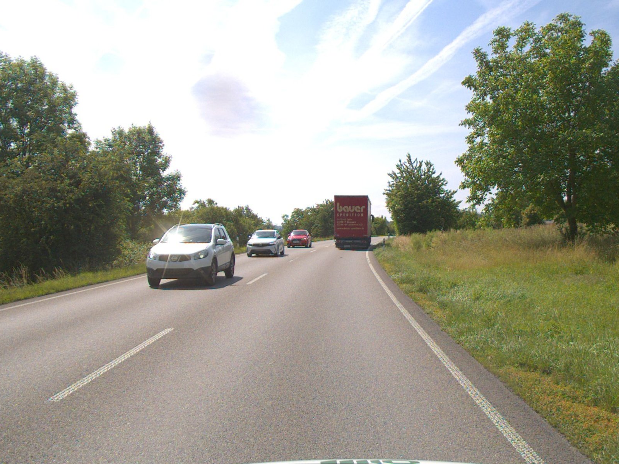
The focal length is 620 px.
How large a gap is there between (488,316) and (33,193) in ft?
61.7

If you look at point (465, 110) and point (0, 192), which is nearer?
point (0, 192)

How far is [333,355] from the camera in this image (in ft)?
25.1

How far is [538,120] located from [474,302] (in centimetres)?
1715

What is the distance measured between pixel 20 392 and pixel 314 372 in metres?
2.87

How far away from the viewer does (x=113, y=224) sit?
27.5 meters

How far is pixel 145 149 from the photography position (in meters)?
49.3

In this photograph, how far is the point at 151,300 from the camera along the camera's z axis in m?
13.7

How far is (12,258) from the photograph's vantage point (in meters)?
23.8

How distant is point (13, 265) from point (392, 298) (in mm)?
16860

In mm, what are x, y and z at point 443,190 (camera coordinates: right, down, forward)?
(14959, -4433, 69348)

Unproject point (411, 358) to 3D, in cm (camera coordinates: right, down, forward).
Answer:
(123, 146, 752)

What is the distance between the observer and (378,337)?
8.95 meters

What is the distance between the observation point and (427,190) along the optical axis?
223 feet

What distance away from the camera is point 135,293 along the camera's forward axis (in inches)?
601

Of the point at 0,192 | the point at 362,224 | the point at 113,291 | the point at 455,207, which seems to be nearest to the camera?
the point at 113,291

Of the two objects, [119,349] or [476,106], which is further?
[476,106]

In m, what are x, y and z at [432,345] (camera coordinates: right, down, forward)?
(1.67, 1.46, 8.42)

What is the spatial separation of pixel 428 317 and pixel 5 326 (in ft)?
23.0

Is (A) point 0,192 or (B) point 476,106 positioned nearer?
(A) point 0,192

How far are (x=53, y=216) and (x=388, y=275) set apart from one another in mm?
12951

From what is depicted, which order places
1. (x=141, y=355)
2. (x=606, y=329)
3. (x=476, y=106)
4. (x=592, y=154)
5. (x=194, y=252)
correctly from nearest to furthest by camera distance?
(x=141, y=355) < (x=606, y=329) < (x=194, y=252) < (x=592, y=154) < (x=476, y=106)

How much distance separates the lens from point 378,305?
41.9ft
